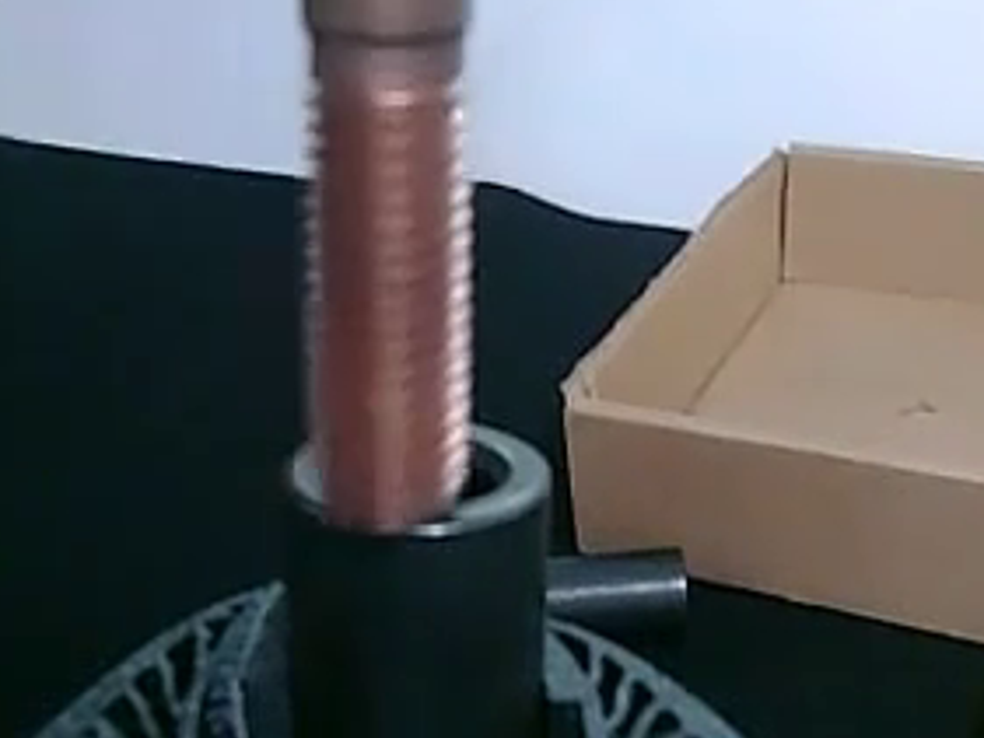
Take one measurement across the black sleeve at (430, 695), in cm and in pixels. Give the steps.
Real size ≈ 1.8 cm
Opposite edges: (287, 693), (543, 697)
Size in pixels = √((543 − 287)² + (697 − 693)²) = 256 px
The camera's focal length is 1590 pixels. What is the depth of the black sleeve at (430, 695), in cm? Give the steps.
Depth = focal length × real size / size in pixels = 1590 × 1.8 / 256 = 11.2 cm
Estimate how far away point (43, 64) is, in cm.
45.8
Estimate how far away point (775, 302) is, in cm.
33.4
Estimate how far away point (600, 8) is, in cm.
37.3
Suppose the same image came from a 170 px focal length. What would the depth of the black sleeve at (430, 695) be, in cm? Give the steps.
Depth = focal length × real size / size in pixels = 170 × 1.8 / 256 = 1.2 cm
